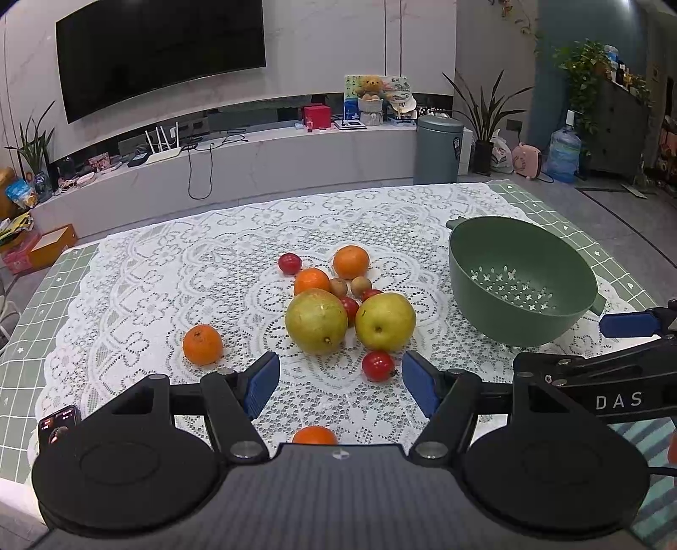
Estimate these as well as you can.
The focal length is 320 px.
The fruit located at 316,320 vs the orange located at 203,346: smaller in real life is the orange.
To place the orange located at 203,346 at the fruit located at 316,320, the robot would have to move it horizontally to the right in the image.
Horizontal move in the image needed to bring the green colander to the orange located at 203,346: left.
